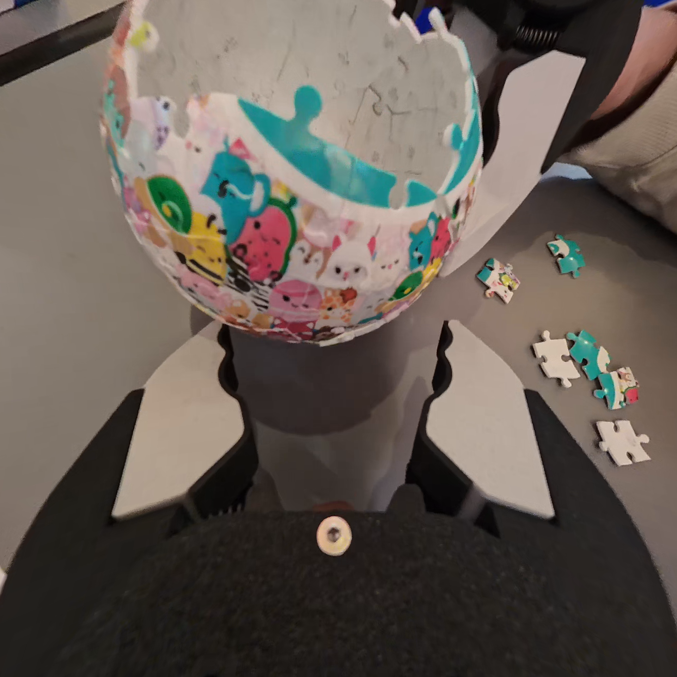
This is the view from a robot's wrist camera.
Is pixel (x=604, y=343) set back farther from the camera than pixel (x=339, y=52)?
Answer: Yes
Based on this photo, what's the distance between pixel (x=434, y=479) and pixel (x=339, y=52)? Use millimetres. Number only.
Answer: 132
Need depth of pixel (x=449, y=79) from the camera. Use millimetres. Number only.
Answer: 83
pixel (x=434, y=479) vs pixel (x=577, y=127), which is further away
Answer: pixel (x=577, y=127)
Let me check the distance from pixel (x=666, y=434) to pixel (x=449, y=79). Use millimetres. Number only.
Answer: 271
